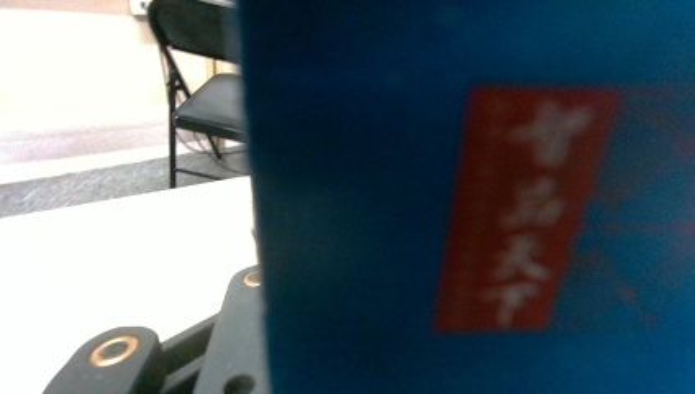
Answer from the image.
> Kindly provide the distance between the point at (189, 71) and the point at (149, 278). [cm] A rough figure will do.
roughly 127 cm
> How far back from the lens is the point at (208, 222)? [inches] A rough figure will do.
roughly 17 in
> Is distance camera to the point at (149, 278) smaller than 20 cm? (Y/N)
N
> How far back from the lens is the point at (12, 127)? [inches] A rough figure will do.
roughly 49 in
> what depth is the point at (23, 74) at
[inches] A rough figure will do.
roughly 46 in
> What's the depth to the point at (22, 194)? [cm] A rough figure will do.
roughly 126 cm
